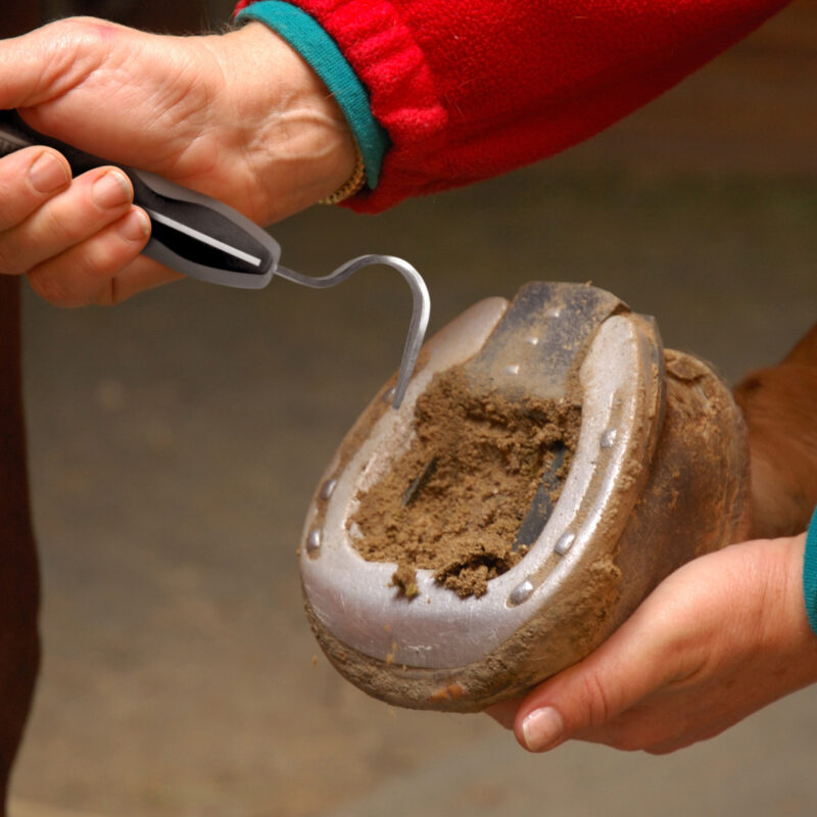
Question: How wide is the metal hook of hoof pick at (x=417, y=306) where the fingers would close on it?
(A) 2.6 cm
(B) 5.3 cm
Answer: B

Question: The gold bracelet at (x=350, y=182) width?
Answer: 0.5 cm

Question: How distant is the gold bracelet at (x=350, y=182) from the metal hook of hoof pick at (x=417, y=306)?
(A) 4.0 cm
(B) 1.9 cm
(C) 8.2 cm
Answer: C

